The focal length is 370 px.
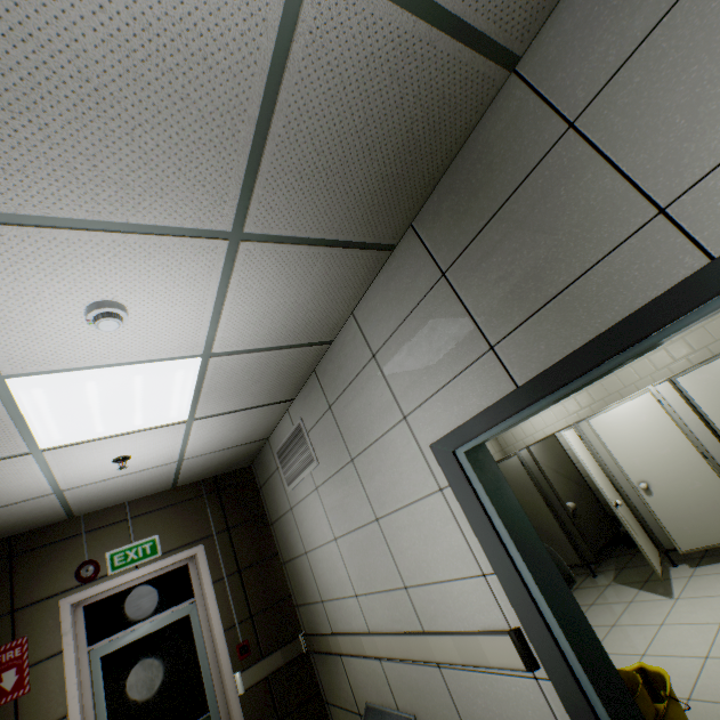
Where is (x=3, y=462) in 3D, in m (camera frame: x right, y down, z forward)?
(-2.43, 0.70, 2.48)

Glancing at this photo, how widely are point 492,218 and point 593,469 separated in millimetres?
4257

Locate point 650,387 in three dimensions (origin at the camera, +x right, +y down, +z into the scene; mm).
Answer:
(3532, 333, 4450)

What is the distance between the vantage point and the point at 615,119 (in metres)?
1.30

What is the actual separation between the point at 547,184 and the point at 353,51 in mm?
899

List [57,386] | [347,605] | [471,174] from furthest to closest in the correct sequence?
[347,605] > [57,386] > [471,174]

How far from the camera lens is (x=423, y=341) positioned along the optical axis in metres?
2.18

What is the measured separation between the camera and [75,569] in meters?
3.75

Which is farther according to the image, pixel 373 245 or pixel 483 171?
pixel 373 245

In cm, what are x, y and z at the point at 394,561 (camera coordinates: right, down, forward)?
(25, 149, 269)

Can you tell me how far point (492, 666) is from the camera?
2.00m

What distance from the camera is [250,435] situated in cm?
406

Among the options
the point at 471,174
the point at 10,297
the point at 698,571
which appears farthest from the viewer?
the point at 698,571

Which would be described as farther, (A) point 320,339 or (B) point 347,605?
(B) point 347,605

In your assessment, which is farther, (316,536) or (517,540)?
(316,536)

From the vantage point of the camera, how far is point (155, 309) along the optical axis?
1864mm

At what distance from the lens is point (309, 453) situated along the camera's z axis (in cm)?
356

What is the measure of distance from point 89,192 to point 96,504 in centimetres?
390

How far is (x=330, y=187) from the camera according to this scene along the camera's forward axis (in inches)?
65.7

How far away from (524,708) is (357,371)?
213 centimetres

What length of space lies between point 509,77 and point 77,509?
506cm

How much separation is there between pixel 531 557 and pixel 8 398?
2.90m

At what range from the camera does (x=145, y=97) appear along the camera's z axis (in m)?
1.11
